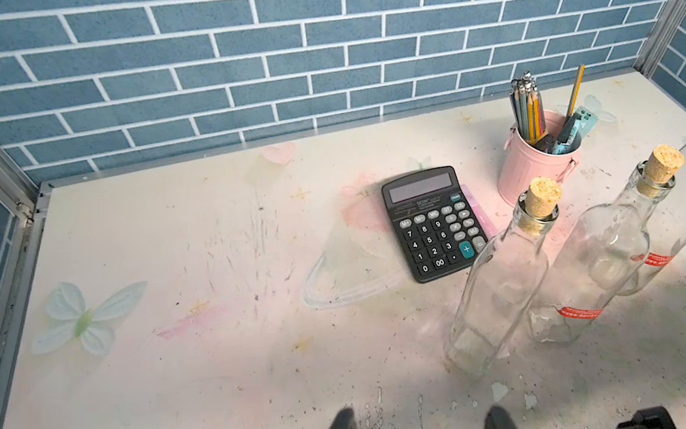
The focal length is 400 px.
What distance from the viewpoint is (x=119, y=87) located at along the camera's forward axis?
602 mm

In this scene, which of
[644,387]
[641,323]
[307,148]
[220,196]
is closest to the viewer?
[644,387]

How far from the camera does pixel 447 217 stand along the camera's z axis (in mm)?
554

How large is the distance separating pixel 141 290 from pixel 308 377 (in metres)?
0.236

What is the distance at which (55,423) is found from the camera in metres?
0.479

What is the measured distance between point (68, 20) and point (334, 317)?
1.479ft

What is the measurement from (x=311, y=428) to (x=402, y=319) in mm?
145

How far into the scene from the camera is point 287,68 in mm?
635

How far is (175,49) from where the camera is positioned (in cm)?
58.0

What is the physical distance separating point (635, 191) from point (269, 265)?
43.5 centimetres

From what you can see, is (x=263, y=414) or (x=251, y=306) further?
(x=251, y=306)

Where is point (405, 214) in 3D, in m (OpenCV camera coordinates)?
(0.090, 0.001, 0.560)

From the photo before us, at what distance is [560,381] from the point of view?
1.441 ft

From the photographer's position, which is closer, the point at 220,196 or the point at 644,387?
the point at 644,387

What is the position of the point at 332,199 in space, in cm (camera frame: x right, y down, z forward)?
(-1.1, -2.1, 61.8)

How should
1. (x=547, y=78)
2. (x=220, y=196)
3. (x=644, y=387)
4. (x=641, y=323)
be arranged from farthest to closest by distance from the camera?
(x=547, y=78), (x=220, y=196), (x=641, y=323), (x=644, y=387)

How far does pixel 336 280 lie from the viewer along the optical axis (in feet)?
1.771

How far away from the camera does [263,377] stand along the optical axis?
48.2cm

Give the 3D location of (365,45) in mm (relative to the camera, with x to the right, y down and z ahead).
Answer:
(38, -251, 632)

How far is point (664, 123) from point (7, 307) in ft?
3.513

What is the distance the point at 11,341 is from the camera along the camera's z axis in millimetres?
549

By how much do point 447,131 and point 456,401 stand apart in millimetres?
418

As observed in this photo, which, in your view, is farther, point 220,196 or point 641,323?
point 220,196
